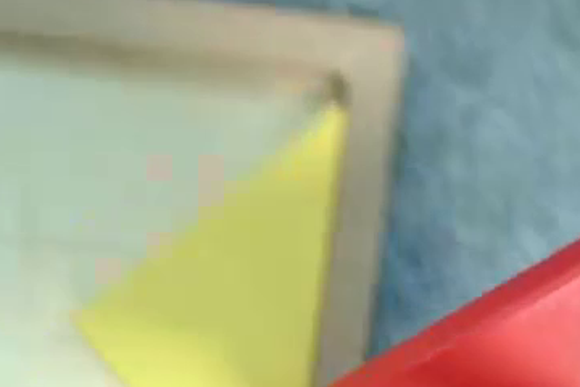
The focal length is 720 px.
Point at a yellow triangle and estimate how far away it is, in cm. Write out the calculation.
Location: (213, 316)
Edges: (207, 216), (317, 349)
Size in pixels = √((317 − 207)² + (349 − 216)²) = 173 px
Real size ≈ 3.4 cm
Depth = focal length × real size / size in pixels = 720 × 3.4 / 173 = 14.2 cm
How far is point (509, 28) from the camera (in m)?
0.14
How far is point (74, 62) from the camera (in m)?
0.14
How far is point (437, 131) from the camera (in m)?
0.15
